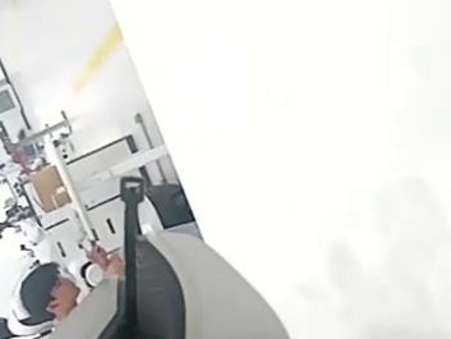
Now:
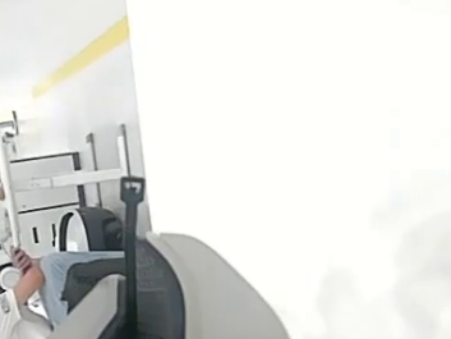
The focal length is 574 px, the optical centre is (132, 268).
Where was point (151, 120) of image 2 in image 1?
[168, 109]
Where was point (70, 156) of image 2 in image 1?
[125, 141]
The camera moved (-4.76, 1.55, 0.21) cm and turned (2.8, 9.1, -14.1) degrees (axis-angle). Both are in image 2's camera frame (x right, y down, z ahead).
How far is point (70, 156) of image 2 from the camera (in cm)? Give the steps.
Match in image 1: (125, 141)
Lens distortion: small
With the camera's turn undone = (125, 141) rotated by (-2.8, -9.1, 14.1) degrees = (62, 160)
Shift in x = 62 - 70 = -8 px, too small to triangulate
Estimated depth ≈ 404.1 cm
